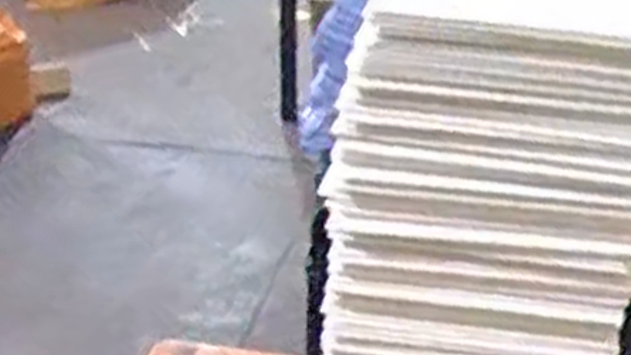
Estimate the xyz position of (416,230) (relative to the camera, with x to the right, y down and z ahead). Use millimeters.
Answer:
(87, 45, 980)

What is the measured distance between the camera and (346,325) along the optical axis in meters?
1.016

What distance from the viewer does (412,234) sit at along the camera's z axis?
982mm

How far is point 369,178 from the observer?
96.2 centimetres

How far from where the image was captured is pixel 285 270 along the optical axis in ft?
9.657

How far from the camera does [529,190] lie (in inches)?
37.76

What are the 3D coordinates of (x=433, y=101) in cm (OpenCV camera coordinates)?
(9.8, -6.2, 94.1)

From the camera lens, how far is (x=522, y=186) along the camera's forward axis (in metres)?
0.959

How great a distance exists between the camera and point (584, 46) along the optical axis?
90.3 centimetres

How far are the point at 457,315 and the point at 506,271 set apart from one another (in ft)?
0.196

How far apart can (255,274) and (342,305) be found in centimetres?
197.3

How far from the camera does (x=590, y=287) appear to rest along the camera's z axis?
3.169 feet

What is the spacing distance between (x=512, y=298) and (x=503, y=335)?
0.037 meters

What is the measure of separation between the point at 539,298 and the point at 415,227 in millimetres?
127

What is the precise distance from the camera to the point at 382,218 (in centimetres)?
97.8

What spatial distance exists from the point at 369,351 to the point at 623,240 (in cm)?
24.9

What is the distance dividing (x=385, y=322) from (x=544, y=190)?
18.7 cm

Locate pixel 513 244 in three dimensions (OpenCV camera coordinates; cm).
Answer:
(17.1, 5.7, 97.3)
